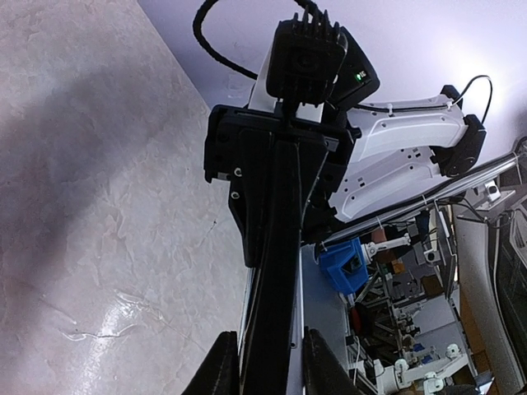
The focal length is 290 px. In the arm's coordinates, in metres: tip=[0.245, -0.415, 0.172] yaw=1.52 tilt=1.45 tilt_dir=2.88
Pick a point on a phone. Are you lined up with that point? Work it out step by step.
Phone: pixel (253, 330)
Spot straight below the gripper: (66, 365)
Gap right in the image ≈ -0.021 m (measured parallel to the ground, though from here the point appears right of the landing spot)
Gap up in the image ≈ -0.005 m (measured parallel to the ground, though from here the point appears above the landing spot)
Image right, in the arm's axes = (cos(yaw), sin(yaw)) = (cos(1.52), sin(1.52)) = (0.051, 0.999)
Image up, in the arm's axes = (-sin(yaw), cos(yaw)) = (-0.999, 0.051)
Move = gap right × image right + gap up × image up = -0.021 × (0.051, 0.999) + (-0.005) × (-0.999, 0.051) = (0.004, -0.021) m
New position = tip + move = (0.245, -0.415) + (0.004, -0.021) = (0.249, -0.436) m
Distance to move = √(0.004² + (-0.021)²) = 0.021 m
Lined up (within 0.02 m)? 0.021 ≥ 0.02, so no
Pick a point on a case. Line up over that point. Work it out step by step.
Case: pixel (276, 248)
Spot straight below the gripper: (66, 365)
Gap right in the image ≈ -0.017 m (measured parallel to the ground, though from here the point appears right of the landing spot)
Gap up in the image ≈ 0.026 m
Image right, in the arm's axes = (cos(yaw), sin(yaw)) = (cos(1.52), sin(1.52)) = (0.051, 0.999)
Image up, in the arm's axes = (-sin(yaw), cos(yaw)) = (-0.999, 0.051)
Move = gap right × image right + gap up × image up = -0.017 × (0.051, 0.999) + 0.026 × (-0.999, 0.051) = (-0.027, -0.016) m
New position = tip + move = (0.245, -0.415) + (-0.027, -0.016) = (0.218, -0.431) m
Distance to move = √((-0.027)² + (-0.016)²) = 0.031 m
Lined up before the move (within 0.02 m)? 0.031 ≥ 0.02, so no
